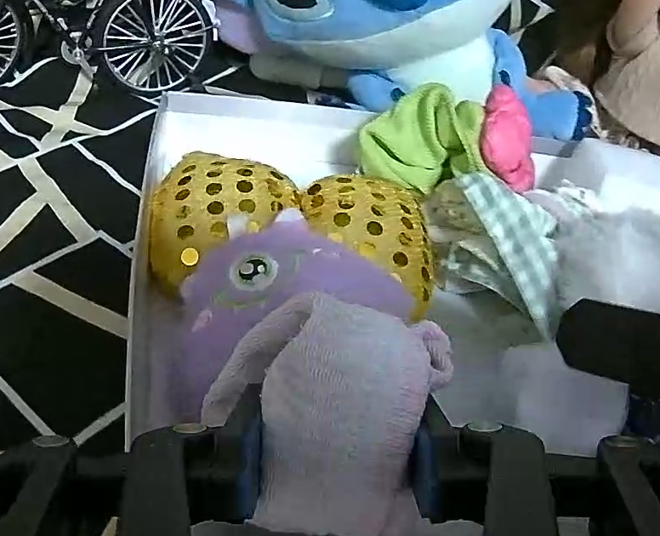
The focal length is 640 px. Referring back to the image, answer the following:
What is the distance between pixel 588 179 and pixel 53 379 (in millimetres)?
261

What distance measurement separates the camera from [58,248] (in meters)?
0.240

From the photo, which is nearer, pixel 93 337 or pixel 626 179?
pixel 93 337

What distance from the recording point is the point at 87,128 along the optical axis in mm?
315

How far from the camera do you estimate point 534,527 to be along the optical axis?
69 millimetres

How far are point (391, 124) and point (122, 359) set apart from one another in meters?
0.150

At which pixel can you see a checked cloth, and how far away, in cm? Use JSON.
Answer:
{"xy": [502, 230], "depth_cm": 22.7}

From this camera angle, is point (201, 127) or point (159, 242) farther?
point (201, 127)

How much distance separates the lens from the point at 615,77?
1.241 feet

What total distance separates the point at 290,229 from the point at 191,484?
124 millimetres

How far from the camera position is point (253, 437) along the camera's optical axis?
10.8 cm

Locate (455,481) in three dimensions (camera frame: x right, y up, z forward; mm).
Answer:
(20, -34, 95)

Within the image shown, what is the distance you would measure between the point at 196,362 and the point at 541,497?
0.388 ft

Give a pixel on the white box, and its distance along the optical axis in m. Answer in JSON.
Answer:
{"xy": [258, 120], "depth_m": 0.298}

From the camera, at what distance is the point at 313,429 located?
11.7cm

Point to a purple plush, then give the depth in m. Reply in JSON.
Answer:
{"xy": [271, 276], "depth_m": 0.195}

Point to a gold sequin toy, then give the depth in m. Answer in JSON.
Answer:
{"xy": [367, 227], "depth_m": 0.233}

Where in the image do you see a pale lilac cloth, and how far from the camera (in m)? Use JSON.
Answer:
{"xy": [337, 391], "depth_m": 0.119}

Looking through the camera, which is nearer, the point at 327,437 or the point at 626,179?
the point at 327,437

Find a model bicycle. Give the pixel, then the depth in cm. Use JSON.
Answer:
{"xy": [63, 8], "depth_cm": 32.5}

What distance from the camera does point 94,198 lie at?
27.0 centimetres

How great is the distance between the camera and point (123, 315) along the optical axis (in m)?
0.222

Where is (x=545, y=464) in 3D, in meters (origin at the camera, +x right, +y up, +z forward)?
(0.031, -0.029, 0.086)
